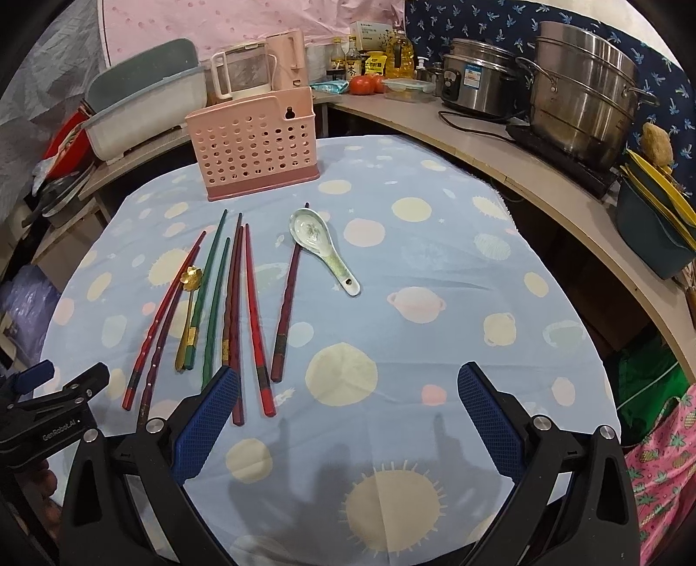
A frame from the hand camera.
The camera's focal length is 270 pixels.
The picture puts the gold spoon at <188, 314> at a depth of 0.234 meters.
The scene depth at the white spoon at <324, 250> is 0.281 meters.
From the camera's viewpoint, the closer of the chopsticks at <231, 296> and point <318, 428> is point <318, 428>.
The pink holder at <257, 150> lies at roughly 0.336 meters from the camera.
Point <253, 334> has a depth from the camera of 0.215 meters.
Of the table at <435, 340> and point <506, 207>, the camera is closer to the table at <435, 340>.
The distance from the camera to point <502, 115> exceeds that to point <329, 205> by 0.259 meters.
